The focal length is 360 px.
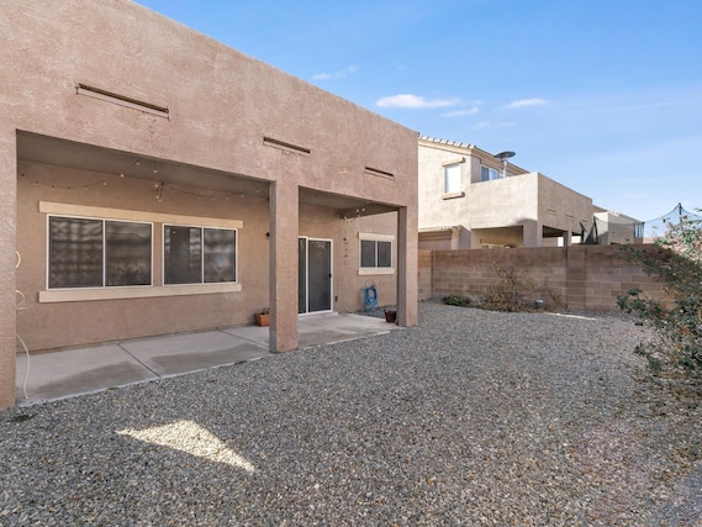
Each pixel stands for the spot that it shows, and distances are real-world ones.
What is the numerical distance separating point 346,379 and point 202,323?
4.60 metres

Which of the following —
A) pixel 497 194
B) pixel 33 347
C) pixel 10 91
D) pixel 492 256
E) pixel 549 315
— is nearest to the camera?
pixel 10 91

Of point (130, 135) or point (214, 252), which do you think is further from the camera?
point (214, 252)

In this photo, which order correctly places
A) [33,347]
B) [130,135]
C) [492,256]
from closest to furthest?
[130,135], [33,347], [492,256]

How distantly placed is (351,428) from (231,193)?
661cm

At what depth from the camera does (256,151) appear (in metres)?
6.12

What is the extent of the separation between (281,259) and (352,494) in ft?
14.5

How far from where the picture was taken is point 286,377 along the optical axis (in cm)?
516

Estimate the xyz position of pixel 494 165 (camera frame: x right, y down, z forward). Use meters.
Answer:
(7.64, -5.23, 19.68)

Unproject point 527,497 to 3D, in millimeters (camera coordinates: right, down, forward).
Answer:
(1231, 1643, 2584)

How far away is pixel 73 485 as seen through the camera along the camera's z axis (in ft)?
8.44

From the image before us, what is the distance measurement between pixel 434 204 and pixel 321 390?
1628cm

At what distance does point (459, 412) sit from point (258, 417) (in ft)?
7.20

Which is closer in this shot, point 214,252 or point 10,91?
point 10,91

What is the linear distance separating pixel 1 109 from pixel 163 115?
176 centimetres

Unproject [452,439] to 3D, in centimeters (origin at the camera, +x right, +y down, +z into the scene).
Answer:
(94, 165, 341)

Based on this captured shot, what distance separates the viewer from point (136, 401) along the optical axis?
13.7 feet

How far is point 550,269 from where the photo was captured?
12051mm

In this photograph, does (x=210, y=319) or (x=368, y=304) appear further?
(x=368, y=304)

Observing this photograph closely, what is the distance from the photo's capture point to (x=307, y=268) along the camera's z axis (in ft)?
34.5

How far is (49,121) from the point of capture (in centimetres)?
413

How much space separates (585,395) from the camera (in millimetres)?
4569

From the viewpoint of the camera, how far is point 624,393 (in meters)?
4.64
